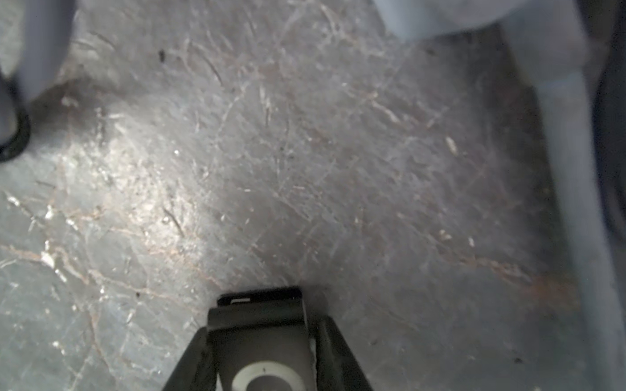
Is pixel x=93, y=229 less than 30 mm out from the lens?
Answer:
no
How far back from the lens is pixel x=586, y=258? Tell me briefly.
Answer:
Depth: 88 mm.
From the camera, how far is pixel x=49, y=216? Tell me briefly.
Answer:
78 mm, roughly.
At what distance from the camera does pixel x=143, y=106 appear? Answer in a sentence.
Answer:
I'd say 72 mm.
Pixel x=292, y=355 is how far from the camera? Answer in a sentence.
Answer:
Pixel x=292, y=355 sits about 89 mm away.
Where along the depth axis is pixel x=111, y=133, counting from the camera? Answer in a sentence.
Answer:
I'd say 73 mm.
